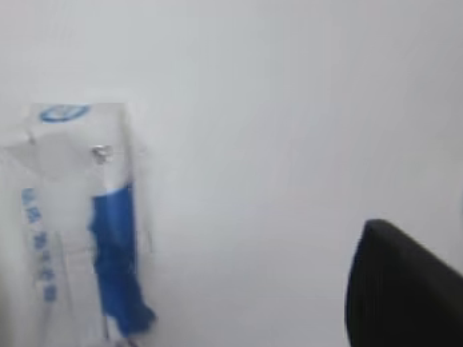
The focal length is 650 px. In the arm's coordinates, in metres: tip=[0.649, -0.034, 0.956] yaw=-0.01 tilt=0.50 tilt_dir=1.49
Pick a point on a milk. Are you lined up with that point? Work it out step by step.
Milk: at (82, 232)
Where the gripper would land: (145, 225)
Offset right in the image ≈ -0.028 m
Offset up in the image ≈ -0.002 m
Image right, in the arm's axes = (cos(yaw), sin(yaw)) = (cos(-0.01), sin(-0.01)) = (1.000, -0.010)
Image up, in the arm's axes = (-sin(yaw), cos(yaw)) = (0.010, 1.000)
Move = offset right × image right + offset up × image up = -0.028 × (1.000, -0.010) + (-0.002) × (0.010, 1.000) = (-0.028, -0.002) m
New position = tip + move = (0.649, -0.034) + (-0.028, -0.002) = (0.621, -0.036) m
Distance to move = √((-0.028)² + (-0.002)²) = 0.028 m
Lined up (within 0.02 m)? 0.028 ≥ 0.02, so no
